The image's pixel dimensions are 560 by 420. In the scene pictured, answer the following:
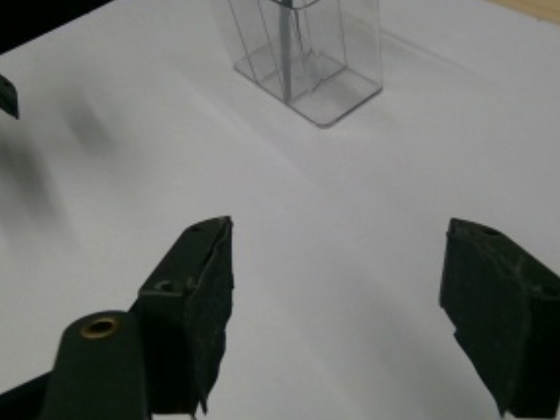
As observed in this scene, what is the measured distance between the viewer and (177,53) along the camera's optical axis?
411 mm

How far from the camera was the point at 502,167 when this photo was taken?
242 mm

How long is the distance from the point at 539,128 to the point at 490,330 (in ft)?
0.73

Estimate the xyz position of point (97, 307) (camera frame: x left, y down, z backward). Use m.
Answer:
(0.106, 0.057, -0.252)

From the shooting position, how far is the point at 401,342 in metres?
0.20

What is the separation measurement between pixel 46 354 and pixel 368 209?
0.653ft

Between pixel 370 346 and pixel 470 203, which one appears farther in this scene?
pixel 470 203

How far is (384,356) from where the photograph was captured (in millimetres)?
193

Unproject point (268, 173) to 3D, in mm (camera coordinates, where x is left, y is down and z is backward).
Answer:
(7, -24, -284)

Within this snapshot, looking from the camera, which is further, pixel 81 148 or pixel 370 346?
pixel 81 148

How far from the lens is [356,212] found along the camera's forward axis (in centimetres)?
24.7

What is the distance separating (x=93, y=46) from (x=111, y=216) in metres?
0.26

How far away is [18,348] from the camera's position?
0.813ft

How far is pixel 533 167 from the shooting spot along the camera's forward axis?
0.776ft

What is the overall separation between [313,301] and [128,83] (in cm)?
28.9

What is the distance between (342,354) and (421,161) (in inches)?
5.03

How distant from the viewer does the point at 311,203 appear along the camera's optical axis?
0.851 ft

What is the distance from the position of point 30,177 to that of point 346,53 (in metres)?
0.26

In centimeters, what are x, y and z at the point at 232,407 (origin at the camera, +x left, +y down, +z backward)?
(2.2, 9.2, -19.7)

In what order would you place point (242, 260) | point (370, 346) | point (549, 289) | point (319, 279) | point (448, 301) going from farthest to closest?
point (242, 260), point (319, 279), point (370, 346), point (448, 301), point (549, 289)

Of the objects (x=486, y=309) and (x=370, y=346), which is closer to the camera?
(x=486, y=309)

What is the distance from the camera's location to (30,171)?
0.35 m

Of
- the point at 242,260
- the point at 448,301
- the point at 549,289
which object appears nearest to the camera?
the point at 549,289
